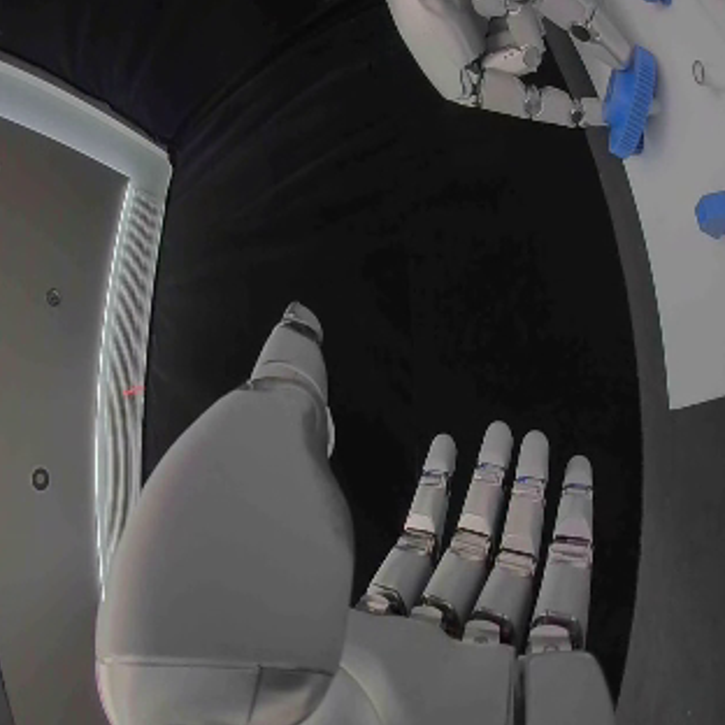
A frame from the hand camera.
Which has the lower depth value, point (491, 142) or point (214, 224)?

Point (491, 142) is nearer the lens.

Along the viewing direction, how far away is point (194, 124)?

About 1.499 m from the camera.

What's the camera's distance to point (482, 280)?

0.597 m from the camera.

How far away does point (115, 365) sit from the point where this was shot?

Point (115, 365) sits about 1.170 m away.

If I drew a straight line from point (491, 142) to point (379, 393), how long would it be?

0.523 m or so.

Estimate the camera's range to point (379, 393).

Roughly 0.665 m from the viewpoint.

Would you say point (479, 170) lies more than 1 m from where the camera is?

no

